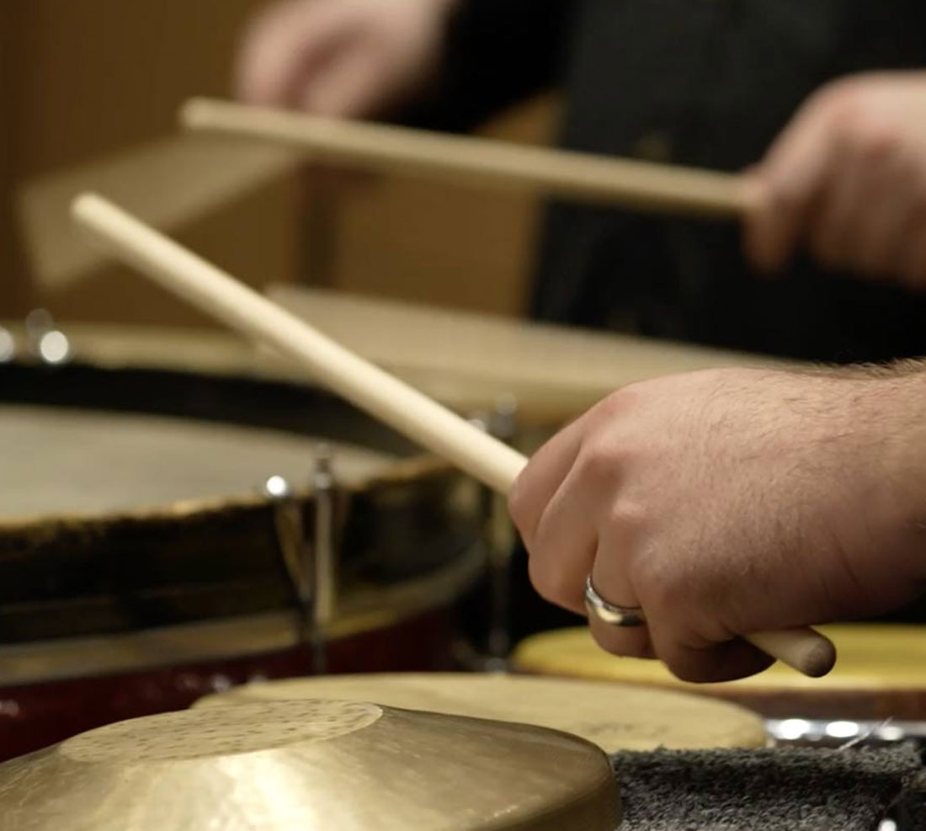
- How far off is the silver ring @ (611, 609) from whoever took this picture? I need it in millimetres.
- 903 millimetres.
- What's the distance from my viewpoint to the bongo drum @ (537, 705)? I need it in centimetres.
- 95.6 centimetres.
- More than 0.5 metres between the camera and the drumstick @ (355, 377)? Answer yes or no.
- Yes.
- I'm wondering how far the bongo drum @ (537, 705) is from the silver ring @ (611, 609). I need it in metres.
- 0.069 metres.
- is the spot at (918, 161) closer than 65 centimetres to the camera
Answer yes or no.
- No.
